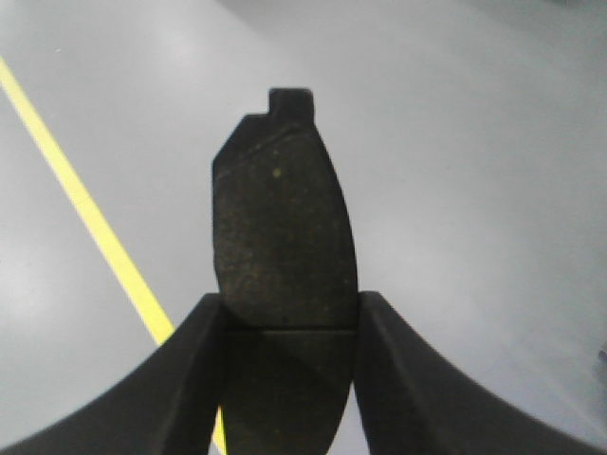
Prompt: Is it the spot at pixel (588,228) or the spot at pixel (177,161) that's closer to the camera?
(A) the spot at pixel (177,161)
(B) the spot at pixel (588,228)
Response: B

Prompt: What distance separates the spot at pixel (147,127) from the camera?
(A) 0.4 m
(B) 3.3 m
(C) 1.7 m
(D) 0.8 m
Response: C

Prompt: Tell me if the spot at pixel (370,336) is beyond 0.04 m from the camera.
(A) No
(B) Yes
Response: B

